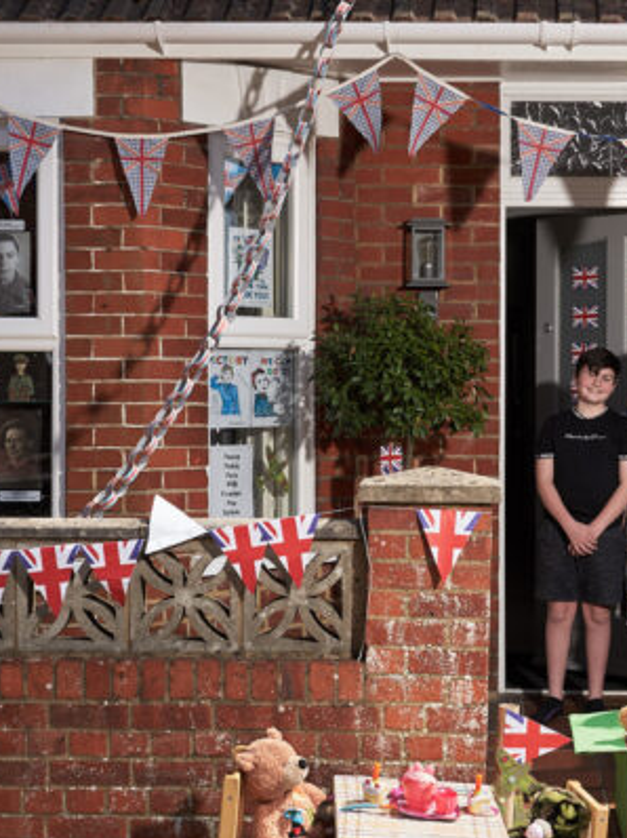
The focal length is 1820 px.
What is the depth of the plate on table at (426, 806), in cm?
517.2
